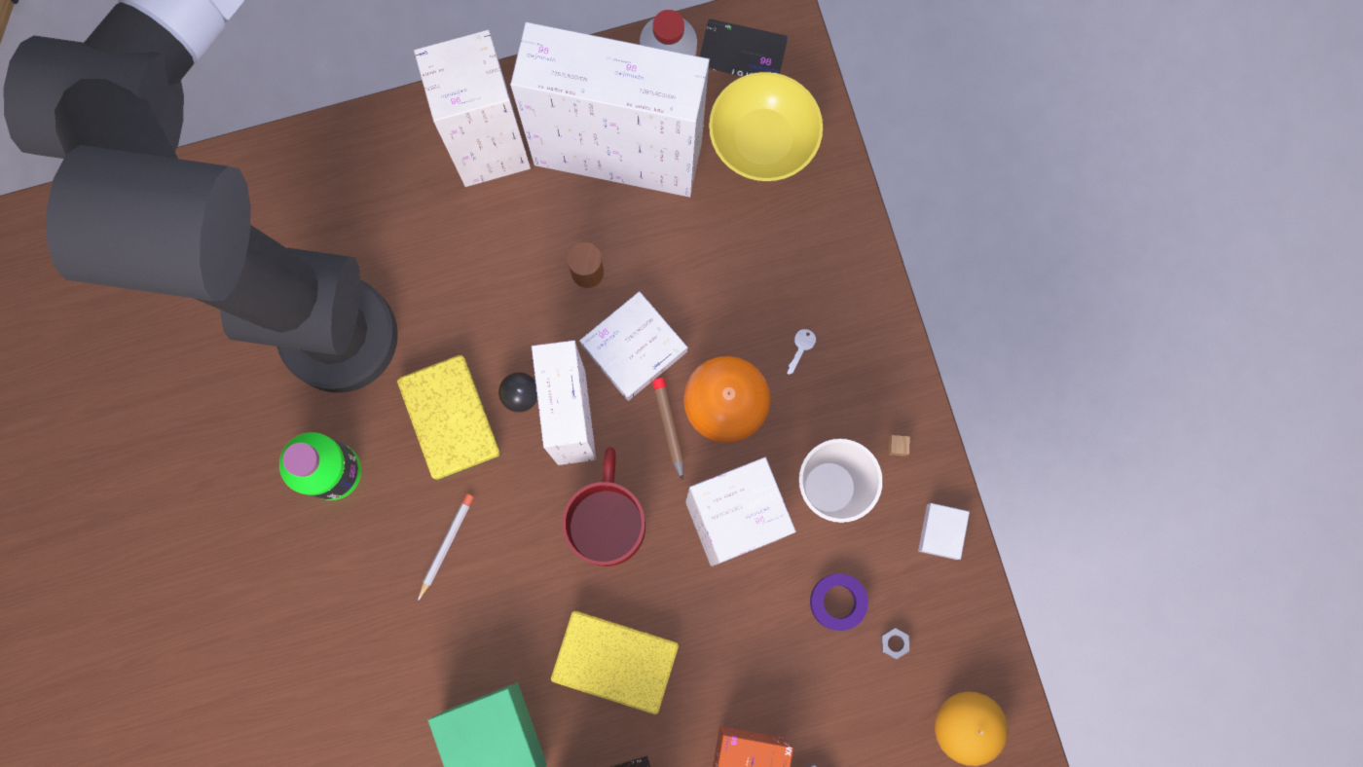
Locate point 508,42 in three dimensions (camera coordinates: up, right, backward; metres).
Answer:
(0.528, -0.267, -2.070)

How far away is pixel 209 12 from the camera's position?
1.01 m

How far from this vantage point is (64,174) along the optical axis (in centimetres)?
81.9

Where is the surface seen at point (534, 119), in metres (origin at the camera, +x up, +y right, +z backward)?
(0.244, -0.135, -1.236)

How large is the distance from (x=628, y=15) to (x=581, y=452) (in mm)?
1050

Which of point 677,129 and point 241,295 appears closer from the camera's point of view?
point 241,295

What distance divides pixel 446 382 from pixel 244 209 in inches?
17.83

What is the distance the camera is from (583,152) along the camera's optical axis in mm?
1303

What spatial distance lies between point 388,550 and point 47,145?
51.1cm

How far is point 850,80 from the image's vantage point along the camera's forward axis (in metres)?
2.07

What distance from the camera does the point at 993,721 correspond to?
4.075 feet

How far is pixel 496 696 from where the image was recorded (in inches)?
47.80

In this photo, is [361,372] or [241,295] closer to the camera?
[241,295]

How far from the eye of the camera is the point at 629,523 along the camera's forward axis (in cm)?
132.0

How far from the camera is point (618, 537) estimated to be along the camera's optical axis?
1318 mm

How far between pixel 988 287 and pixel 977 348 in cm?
9.6

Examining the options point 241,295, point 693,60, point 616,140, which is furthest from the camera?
point 616,140
